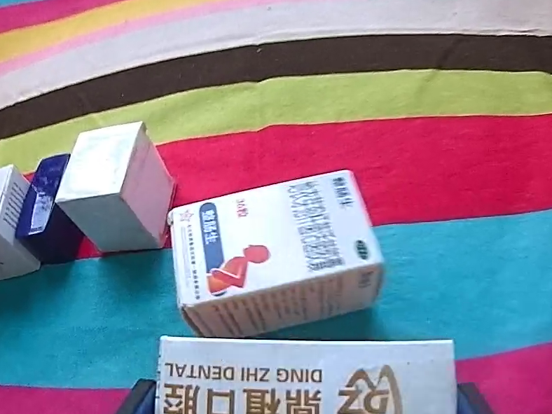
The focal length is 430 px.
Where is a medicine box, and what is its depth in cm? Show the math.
Pixel: (277, 257)
Edge pixels: (175, 280), (376, 235)
Size in pixels = √((376 - 175)² + (280 - 235)²) = 206 px
Real size ≈ 6.7 cm
Distance = focal length × real size / size in pixels = 430 × 6.7 / 206 = 14.0 cm
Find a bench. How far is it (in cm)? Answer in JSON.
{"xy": [511, 43], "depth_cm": 24.4}
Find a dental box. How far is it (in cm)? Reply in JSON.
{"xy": [306, 401], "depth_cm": 10.3}
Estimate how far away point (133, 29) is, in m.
0.288
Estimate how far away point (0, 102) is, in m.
0.269
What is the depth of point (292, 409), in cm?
10.3
